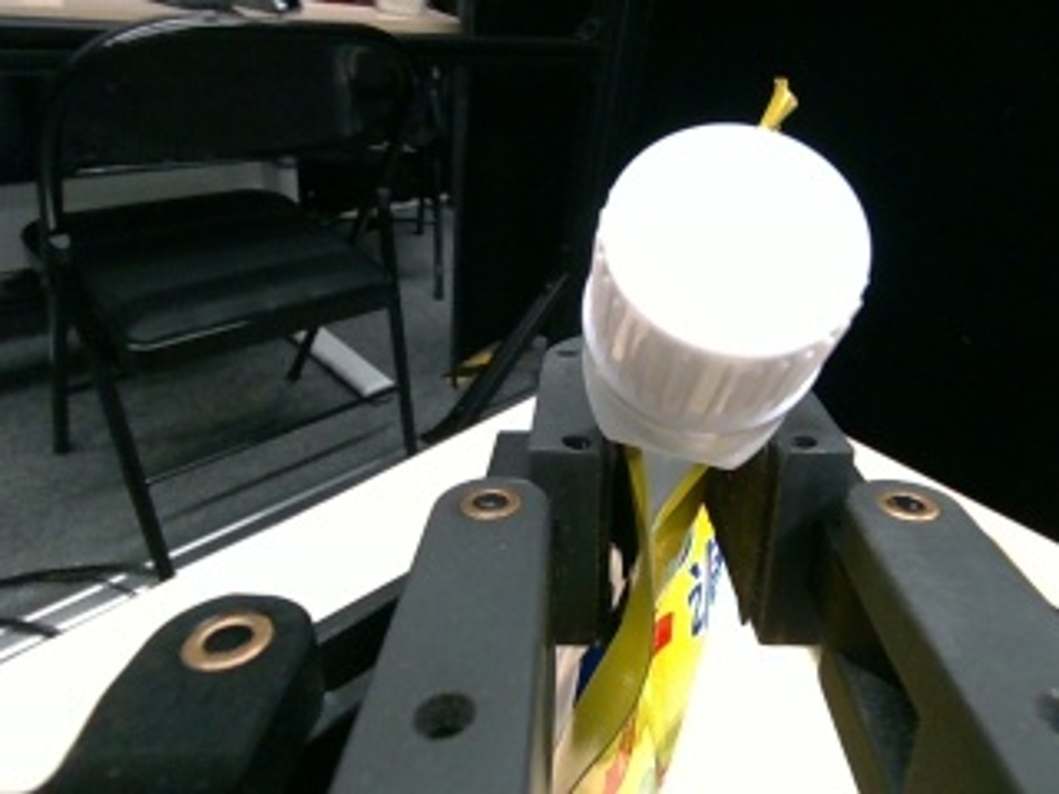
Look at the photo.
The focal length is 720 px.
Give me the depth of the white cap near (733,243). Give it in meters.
0.066 m from the camera.
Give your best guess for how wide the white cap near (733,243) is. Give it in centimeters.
2.4 cm, roughly.
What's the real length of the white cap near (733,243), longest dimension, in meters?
About 0.034 m.
